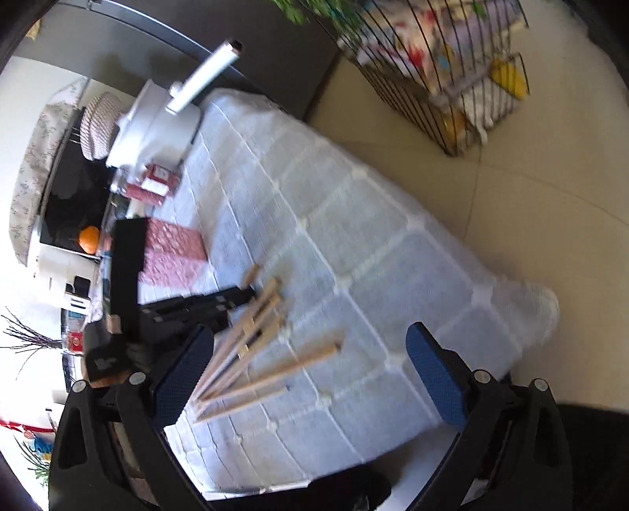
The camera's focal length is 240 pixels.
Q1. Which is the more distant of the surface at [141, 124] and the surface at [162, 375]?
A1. That's the surface at [141, 124].

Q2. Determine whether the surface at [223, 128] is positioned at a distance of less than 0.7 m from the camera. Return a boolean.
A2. true

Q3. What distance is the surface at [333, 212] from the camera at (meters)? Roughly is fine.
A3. That's 0.21 m.

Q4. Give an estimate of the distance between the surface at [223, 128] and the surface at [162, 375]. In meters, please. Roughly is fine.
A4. Best guess: 0.45 m.

